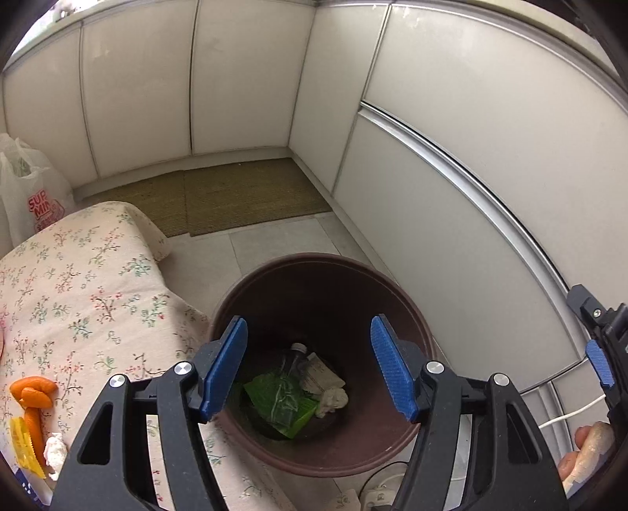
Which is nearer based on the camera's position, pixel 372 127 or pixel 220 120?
pixel 372 127

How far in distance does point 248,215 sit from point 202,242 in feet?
0.58

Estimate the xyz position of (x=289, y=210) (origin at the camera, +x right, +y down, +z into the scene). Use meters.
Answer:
(-0.068, -0.167, 0.798)

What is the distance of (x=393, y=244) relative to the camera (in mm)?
547

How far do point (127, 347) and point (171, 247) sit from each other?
0.41m

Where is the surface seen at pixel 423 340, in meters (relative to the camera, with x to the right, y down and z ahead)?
(0.139, 0.097, 0.260)

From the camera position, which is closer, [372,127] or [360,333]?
[360,333]

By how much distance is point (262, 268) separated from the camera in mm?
275

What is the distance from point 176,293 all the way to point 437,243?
599 mm

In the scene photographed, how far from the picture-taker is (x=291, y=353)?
46.1cm

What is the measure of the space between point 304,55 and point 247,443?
1.01m

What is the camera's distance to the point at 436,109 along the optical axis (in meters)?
0.34

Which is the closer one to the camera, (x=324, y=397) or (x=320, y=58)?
(x=324, y=397)

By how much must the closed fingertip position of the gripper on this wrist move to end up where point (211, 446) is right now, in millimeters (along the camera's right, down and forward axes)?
(-93, 144, 37)

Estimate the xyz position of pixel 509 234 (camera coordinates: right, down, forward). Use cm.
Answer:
(31.6, -4.1, 28.4)

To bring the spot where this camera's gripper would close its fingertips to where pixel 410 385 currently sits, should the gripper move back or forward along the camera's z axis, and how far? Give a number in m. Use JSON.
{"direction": "back", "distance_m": 0.063}

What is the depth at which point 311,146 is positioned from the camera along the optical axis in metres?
0.78

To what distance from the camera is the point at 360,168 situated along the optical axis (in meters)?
0.59

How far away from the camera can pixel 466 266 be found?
0.38 meters

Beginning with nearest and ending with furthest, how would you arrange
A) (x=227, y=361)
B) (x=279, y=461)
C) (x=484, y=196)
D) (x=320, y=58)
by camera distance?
(x=227, y=361), (x=279, y=461), (x=484, y=196), (x=320, y=58)

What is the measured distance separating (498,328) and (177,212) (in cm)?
89.7

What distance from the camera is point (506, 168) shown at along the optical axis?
0.853ft

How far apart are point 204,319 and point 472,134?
0.54m

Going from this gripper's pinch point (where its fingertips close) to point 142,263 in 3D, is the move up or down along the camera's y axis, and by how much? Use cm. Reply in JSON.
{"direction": "up", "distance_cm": 3.1}

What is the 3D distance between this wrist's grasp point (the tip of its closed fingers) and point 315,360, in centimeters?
39.3

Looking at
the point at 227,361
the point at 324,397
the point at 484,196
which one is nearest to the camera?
the point at 227,361

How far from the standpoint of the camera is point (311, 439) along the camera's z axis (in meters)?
0.35
